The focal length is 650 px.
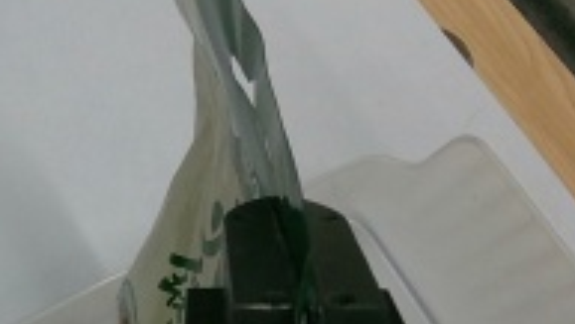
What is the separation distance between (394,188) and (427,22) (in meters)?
0.16

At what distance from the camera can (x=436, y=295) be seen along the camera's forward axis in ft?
1.07

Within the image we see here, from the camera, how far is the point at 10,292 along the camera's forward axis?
0.28 meters

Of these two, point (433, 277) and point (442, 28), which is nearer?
point (433, 277)

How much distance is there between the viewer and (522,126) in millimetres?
433

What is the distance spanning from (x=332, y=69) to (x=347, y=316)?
31.4 centimetres

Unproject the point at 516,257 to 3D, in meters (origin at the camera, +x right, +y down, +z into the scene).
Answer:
(0.095, 0.040, 0.278)

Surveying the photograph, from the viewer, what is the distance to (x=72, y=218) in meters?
0.30

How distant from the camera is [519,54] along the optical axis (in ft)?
1.52

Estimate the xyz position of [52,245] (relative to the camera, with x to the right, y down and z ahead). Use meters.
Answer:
(-0.110, 0.039, 0.292)

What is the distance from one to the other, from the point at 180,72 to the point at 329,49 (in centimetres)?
9.2

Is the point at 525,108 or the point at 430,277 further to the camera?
the point at 525,108

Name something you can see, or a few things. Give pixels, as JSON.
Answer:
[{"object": "clear tray", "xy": [499, 286]}]

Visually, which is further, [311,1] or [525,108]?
[525,108]

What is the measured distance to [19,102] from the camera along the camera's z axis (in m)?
0.32

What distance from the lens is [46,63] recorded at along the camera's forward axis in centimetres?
33.7

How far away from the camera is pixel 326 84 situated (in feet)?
1.25

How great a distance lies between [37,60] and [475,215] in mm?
232
